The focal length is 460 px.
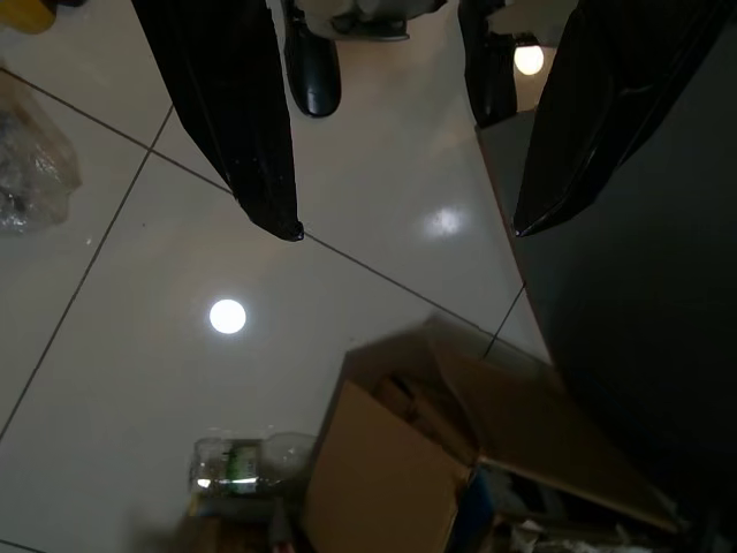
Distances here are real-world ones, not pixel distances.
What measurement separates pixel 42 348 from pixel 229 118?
648 millimetres

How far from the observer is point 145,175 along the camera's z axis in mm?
568

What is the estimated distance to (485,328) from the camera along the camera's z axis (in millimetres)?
736

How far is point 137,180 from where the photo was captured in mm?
566

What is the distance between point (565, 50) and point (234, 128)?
0.206ft

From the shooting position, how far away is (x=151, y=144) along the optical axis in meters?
0.565

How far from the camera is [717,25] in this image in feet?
0.206

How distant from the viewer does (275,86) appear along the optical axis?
0.081 metres

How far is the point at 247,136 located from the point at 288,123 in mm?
19

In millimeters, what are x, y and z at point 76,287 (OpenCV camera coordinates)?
(-368, 0, 565)

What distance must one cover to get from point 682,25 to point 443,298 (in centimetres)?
65.4

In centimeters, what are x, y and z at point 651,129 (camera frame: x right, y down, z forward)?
(4.6, -2.6, 7.5)

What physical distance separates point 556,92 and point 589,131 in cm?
1.7

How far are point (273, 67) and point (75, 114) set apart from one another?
583mm

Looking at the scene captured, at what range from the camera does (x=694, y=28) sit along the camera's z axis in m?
0.062

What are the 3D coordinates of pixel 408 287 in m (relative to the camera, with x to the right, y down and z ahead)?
(0.057, 0.000, 0.693)

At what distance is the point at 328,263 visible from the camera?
65.7 cm

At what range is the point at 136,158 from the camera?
561mm
